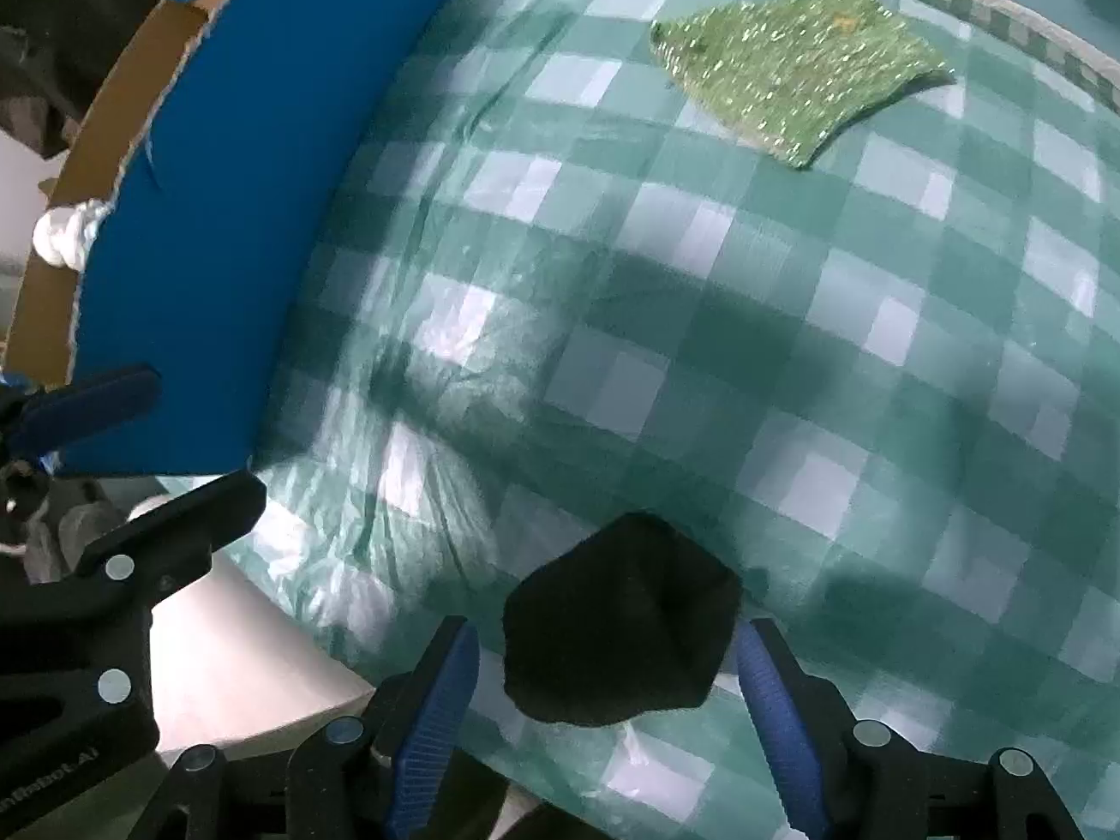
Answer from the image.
The black soft cloth at [616, 631] has a width of 64 millimeters.
The Euclidean distance from the black soft cloth at [616, 631] to the green checked table cover at [978, 395] measures 136 millimeters.
The estimated depth of the box at [225, 124] from the camera is 125 millimeters.
